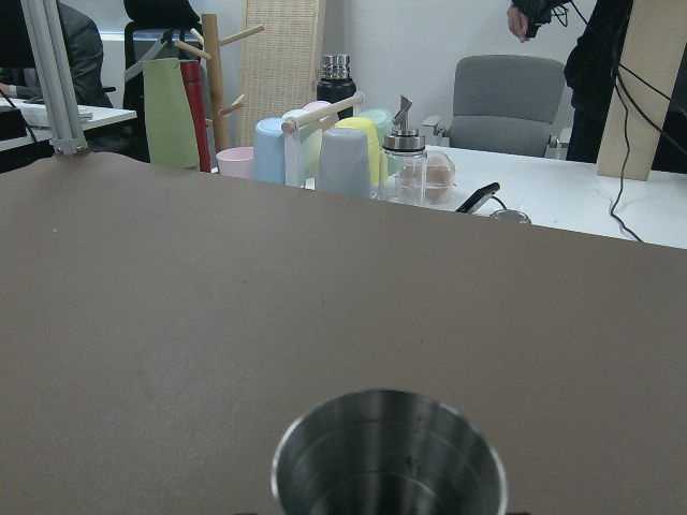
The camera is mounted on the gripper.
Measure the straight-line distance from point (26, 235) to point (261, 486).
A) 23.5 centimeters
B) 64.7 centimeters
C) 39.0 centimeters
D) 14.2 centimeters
C) 39.0 centimeters
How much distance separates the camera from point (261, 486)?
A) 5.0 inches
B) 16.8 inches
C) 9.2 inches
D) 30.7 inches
C) 9.2 inches
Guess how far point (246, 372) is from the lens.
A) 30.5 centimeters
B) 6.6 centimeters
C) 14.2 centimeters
A) 30.5 centimeters
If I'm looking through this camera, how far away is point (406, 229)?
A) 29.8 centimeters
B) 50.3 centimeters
B) 50.3 centimeters
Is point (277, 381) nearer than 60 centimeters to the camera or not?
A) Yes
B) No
A) Yes
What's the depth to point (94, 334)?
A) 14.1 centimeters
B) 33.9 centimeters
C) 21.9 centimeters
B) 33.9 centimeters
